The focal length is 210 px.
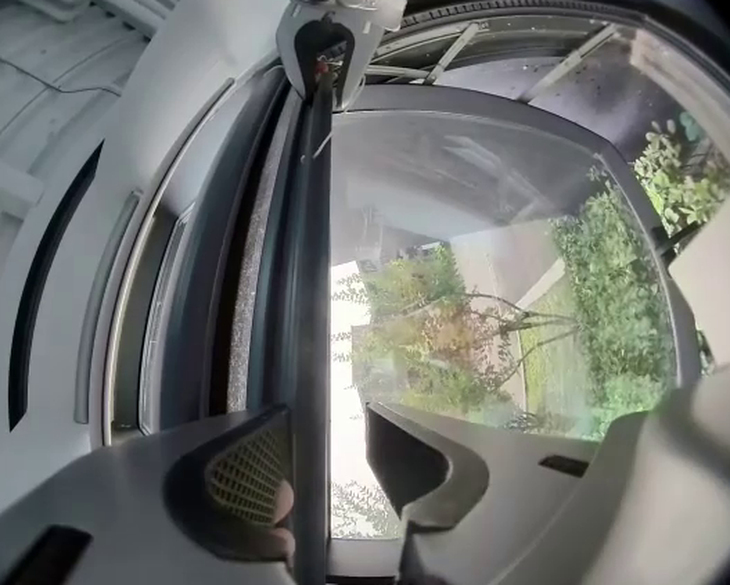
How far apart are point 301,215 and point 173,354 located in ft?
0.402

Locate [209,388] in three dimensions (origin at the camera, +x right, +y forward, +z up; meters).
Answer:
(-0.094, 0.102, -0.060)

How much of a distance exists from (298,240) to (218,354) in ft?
0.293

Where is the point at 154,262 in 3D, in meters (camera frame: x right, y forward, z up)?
(-0.726, 0.521, 0.113)

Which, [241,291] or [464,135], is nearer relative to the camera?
[241,291]

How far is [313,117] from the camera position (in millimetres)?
170

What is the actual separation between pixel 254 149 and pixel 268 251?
5.32 inches

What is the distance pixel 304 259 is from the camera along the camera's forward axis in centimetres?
12.2

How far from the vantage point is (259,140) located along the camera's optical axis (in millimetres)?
175

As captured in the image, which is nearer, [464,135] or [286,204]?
[286,204]

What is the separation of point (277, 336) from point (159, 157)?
28.0cm

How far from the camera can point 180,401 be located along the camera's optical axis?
8.9 centimetres

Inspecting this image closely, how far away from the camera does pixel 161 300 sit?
0.493 meters

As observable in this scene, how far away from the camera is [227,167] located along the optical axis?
15.2 centimetres

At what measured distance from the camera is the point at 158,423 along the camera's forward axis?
0.262 ft

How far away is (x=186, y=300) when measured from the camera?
0.110m

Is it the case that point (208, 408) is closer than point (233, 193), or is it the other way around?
point (208, 408)

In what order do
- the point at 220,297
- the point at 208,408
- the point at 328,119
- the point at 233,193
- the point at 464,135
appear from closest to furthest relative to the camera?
the point at 208,408
the point at 220,297
the point at 233,193
the point at 328,119
the point at 464,135

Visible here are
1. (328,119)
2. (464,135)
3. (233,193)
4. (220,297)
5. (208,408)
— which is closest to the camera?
(208,408)

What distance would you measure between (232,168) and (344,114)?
1.066 ft

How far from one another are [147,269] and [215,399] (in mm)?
766

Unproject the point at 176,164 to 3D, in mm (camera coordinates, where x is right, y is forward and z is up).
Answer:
(-229, 179, 166)

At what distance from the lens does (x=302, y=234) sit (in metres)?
0.126
